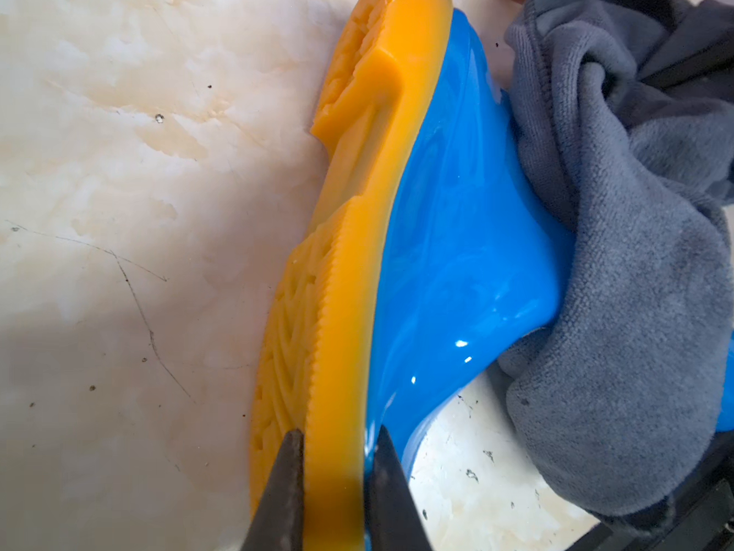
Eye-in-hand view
Input: From the tips of the fingers, how far forward along the approach axis is the orange sole located at (367, 203)?
Output: About 1.2 in.
Input: In the image from the wrist camera, what shift lines the gripper up on the orange sole located at (367, 203)?
Output: About 0.4 in to the right and 2.1 in up.
